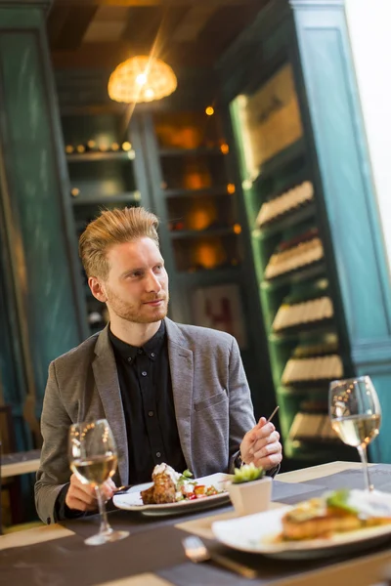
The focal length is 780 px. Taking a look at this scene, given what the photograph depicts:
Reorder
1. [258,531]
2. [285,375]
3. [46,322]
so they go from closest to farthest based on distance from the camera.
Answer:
[258,531]
[46,322]
[285,375]

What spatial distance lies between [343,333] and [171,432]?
3384 millimetres

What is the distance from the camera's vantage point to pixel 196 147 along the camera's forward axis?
6.78 m

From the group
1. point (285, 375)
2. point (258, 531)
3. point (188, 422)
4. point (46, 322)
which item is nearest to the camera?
point (258, 531)

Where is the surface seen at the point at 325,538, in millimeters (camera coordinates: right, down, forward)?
(171, 325, 1034)

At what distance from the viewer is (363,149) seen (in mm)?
5492

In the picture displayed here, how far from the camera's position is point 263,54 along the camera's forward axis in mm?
6117

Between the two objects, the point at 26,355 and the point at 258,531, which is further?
the point at 26,355

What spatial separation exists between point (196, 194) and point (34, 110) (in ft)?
5.82

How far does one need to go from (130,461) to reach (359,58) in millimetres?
4329

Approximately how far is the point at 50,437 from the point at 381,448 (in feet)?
11.7

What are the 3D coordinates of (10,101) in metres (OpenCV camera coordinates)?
(-1.26, -1.31, 5.32)

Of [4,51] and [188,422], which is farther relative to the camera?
[4,51]

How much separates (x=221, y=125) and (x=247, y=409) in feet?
16.4

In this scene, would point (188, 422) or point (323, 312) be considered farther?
point (323, 312)

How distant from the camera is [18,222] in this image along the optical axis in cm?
523

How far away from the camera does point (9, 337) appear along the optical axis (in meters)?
6.02

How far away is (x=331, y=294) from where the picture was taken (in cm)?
543

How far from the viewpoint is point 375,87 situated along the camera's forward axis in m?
5.56

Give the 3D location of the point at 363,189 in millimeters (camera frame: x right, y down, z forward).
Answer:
(1167, -718, 5449)

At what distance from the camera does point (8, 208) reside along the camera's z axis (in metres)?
5.29

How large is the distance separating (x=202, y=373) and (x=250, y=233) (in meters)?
4.51

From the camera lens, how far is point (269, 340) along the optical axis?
6.53 meters
